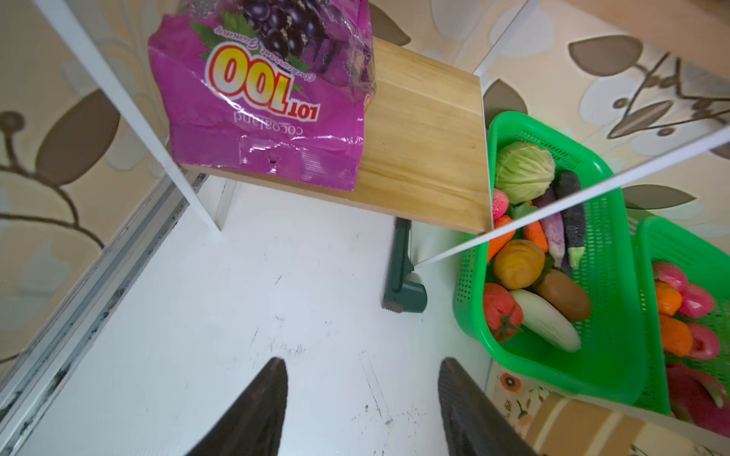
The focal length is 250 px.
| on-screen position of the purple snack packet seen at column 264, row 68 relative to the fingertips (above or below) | Above |
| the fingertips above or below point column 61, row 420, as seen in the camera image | Above |
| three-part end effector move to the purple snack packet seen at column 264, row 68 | Left 60 millimeters, up 100 millimeters and forward 124 millimeters |
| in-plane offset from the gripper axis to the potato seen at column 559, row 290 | Right 300 millimeters and down 165 millimeters |
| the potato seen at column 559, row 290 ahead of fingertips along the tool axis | 241 millimeters |
